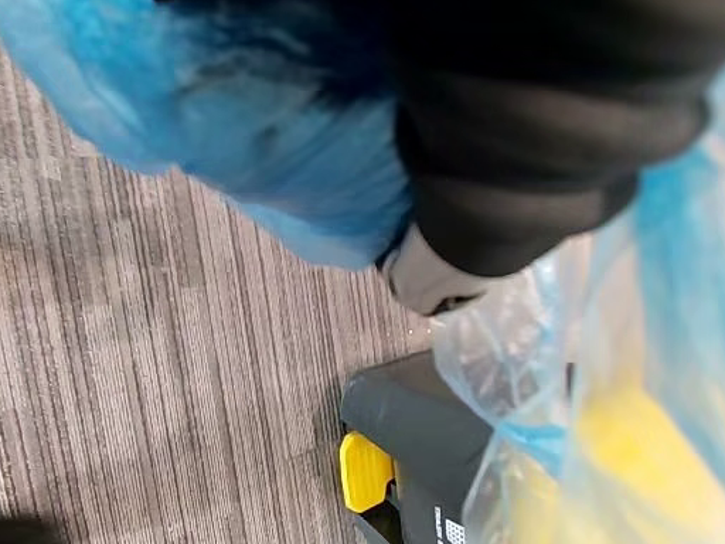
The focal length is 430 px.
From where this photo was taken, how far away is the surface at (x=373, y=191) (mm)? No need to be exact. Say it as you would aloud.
eighty-two millimetres
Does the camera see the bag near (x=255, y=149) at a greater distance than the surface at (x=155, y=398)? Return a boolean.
false
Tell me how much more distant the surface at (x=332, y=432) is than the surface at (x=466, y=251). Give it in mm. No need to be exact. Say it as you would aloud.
six hundred thirty-seven millimetres
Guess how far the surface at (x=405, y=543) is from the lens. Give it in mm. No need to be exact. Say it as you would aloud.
five hundred seventy-six millimetres
